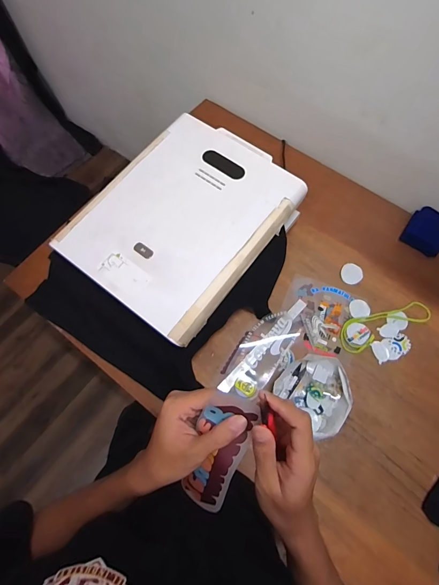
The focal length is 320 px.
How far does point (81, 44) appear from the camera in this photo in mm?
1761

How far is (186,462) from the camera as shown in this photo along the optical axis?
12.04 inches

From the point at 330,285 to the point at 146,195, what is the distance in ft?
1.773

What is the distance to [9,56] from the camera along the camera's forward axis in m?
1.748

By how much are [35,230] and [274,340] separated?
4.024ft

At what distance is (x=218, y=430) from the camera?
30.0cm

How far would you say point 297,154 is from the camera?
1.015 metres

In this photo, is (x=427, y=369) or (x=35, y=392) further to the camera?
(x=35, y=392)

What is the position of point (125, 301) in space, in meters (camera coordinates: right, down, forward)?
(-0.205, 0.020, 0.688)

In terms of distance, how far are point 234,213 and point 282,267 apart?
9.22 inches

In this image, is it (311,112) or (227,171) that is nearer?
(227,171)

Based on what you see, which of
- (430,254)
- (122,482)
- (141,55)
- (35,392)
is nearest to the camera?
(122,482)

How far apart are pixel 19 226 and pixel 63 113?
1105 millimetres

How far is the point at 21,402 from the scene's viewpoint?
1523mm

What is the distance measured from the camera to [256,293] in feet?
2.657

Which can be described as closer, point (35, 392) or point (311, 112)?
point (311, 112)

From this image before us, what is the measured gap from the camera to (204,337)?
2.613 ft

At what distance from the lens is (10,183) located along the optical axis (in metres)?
1.236

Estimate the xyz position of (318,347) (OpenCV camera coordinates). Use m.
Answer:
(0.253, 0.141, 0.813)

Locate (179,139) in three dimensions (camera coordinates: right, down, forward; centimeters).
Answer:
(-10.5, -39.8, 82.5)

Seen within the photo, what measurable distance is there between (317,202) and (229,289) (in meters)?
0.469

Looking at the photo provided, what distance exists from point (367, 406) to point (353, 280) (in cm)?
32.8

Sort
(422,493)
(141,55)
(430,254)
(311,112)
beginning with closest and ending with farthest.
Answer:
(422,493)
(430,254)
(311,112)
(141,55)
